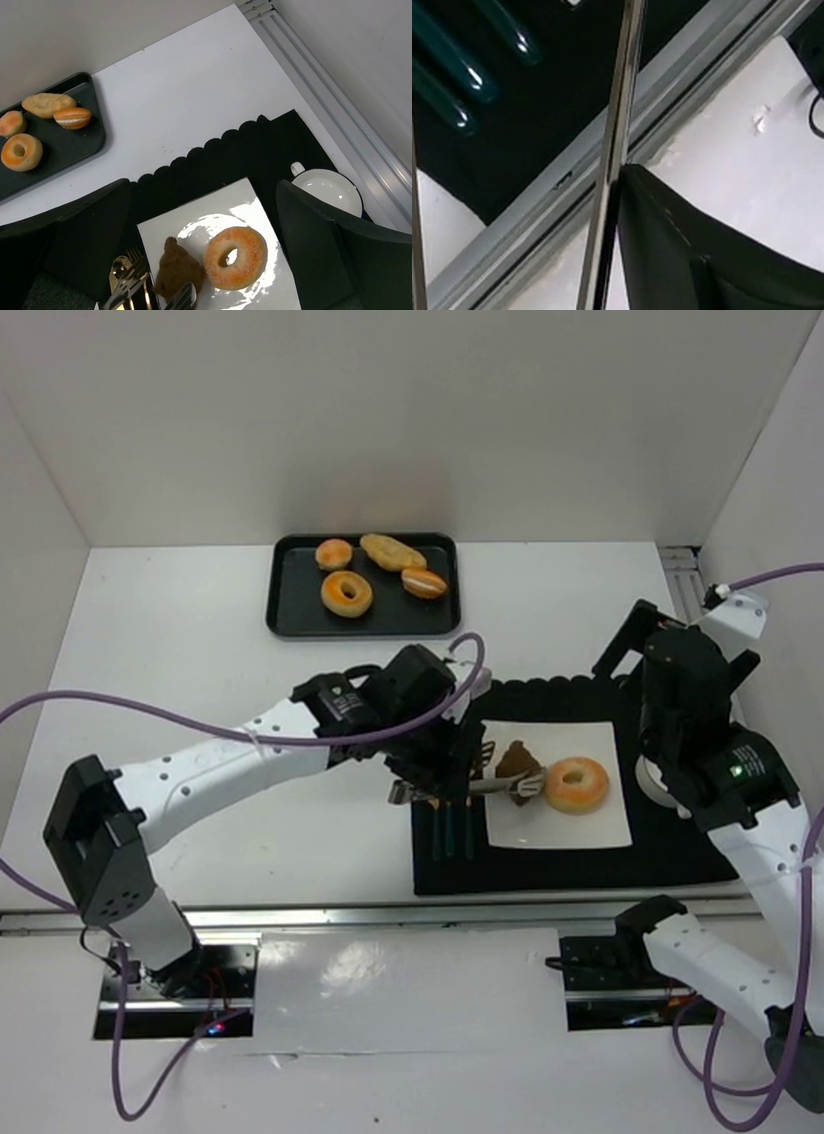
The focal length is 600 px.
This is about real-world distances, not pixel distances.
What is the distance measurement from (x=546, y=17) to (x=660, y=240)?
8.13 inches

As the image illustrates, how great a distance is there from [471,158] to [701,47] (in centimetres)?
14.4

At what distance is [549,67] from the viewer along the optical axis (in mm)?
298

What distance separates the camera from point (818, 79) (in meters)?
0.386

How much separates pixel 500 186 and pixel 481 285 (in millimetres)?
64

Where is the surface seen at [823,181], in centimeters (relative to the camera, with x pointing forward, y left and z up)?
(42.8, -13.6, -1.7)

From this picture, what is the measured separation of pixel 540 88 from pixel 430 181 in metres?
0.074

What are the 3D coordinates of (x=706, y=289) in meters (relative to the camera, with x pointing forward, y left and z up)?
(0.077, -0.010, -0.016)

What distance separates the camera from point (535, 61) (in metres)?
0.291

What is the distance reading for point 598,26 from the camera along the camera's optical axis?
0.301m

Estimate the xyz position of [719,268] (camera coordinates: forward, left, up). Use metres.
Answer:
(0.084, -0.013, -0.015)

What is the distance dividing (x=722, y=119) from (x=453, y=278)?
0.596 feet

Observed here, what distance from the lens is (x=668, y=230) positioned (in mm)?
100

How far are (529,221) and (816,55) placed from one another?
0.200 m

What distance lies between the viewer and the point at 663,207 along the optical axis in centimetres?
11.1

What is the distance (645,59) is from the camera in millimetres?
324

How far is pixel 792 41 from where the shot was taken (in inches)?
14.44

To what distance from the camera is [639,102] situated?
1.122 ft
